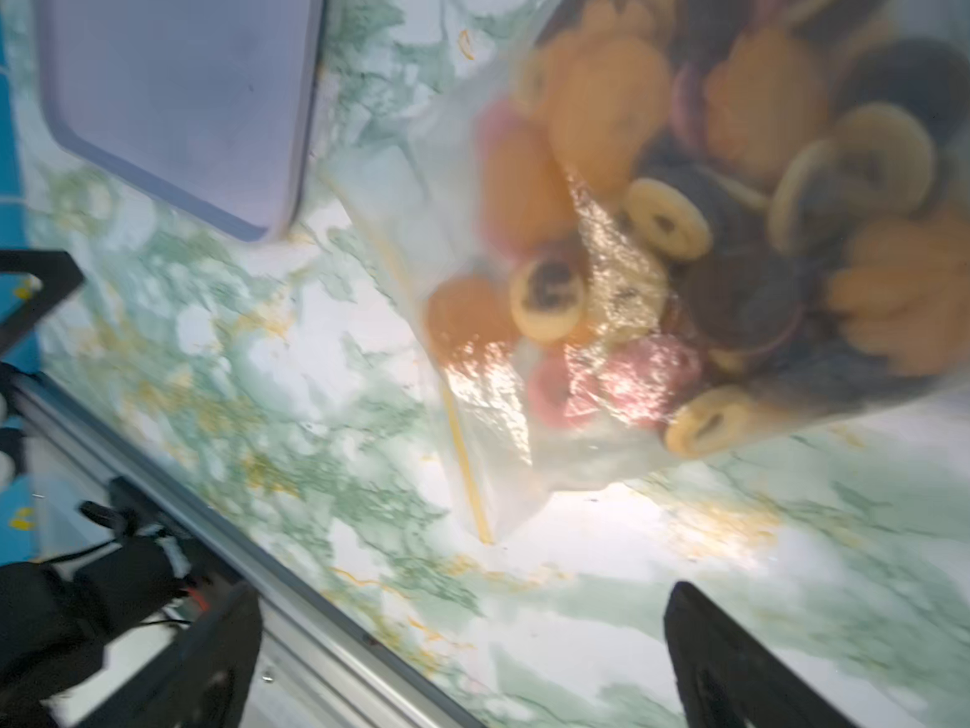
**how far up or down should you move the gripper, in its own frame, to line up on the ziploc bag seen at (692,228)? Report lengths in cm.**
6.6cm up.

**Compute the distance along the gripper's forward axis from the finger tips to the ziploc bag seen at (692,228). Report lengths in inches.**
About 2.8in.

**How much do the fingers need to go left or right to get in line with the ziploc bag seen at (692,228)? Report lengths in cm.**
7.3cm right.

